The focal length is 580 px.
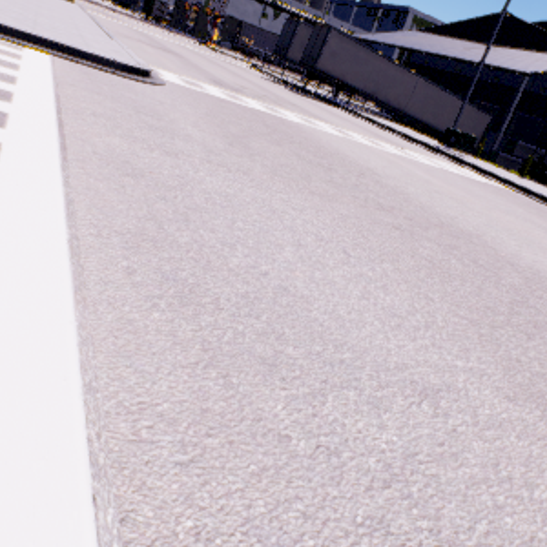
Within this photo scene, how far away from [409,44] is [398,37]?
208 inches

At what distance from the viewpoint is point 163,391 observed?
278cm

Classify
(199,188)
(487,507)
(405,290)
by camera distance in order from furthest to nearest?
1. (199,188)
2. (405,290)
3. (487,507)

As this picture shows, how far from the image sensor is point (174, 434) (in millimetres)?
2508

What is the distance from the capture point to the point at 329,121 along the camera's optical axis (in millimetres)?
23924

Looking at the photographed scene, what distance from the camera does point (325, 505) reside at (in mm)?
2388

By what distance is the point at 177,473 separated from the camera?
7.54ft

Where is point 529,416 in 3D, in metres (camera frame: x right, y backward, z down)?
(1.73, -3.83, 0.96)

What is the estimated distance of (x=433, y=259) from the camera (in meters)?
7.14

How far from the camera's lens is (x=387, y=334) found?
4.36 meters

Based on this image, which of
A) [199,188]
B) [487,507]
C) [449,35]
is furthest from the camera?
[449,35]

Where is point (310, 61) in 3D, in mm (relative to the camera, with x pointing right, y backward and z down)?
(2586, -38867, -14092)

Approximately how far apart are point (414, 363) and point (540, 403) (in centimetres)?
98

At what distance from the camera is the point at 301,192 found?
8.31 meters

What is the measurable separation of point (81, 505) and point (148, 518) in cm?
23

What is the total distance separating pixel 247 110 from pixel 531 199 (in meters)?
12.0

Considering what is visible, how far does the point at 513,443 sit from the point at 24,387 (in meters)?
2.69

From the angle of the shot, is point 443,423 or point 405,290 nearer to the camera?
point 443,423

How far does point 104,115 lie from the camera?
870 centimetres

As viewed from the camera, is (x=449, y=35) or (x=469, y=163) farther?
(x=449, y=35)

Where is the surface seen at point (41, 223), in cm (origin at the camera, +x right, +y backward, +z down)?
(-162, -418, -35)

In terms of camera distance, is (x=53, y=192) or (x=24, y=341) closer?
(x=24, y=341)

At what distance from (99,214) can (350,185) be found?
253 inches
